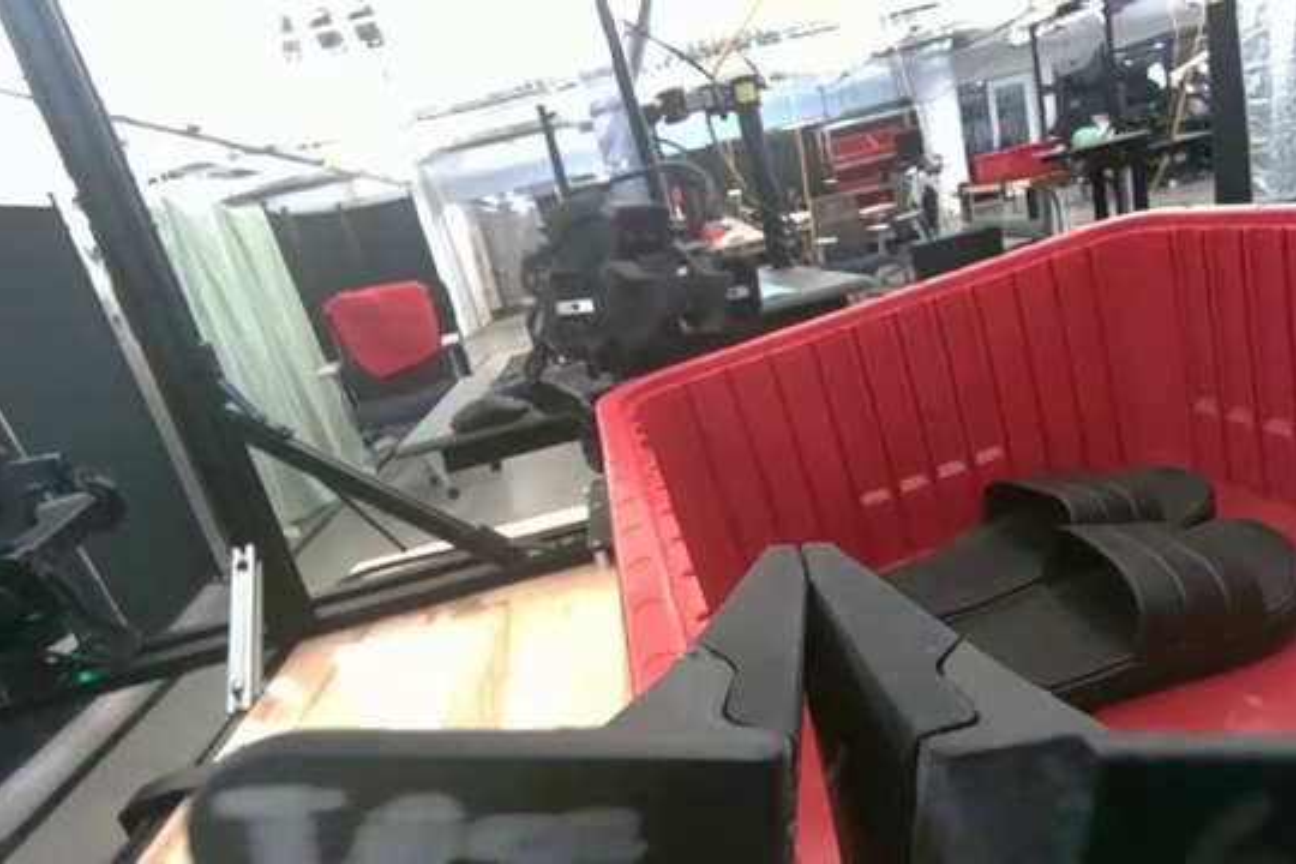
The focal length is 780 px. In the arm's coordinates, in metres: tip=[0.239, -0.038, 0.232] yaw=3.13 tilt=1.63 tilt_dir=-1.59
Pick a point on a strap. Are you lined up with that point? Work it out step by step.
Strap: at (1196, 591)
Spot straight below the gripper: below the image
Offset right in the image ≈ 0.203 m
Offset up in the image ≈ 0.266 m
Image right, in the arm's axes = (cos(yaw), sin(yaw)) = (cos(3.13), sin(3.13)) = (-1.000, 0.012)
Image up, in the arm's axes = (-sin(yaw), cos(yaw)) = (-0.012, -1.000)
Move = offset right × image right + offset up × image up = 0.203 × (-1.000, 0.012) + 0.266 × (-0.012, -1.000) = (-0.206, -0.264) m
New position = tip + move = (0.239, -0.038) + (-0.206, -0.264) = (0.033, -0.302) m
Distance to move = √((-0.206)² + (-0.264)²) = 0.335 m
Lined up (within 0.02 m)? 0.335 ≥ 0.02, so no
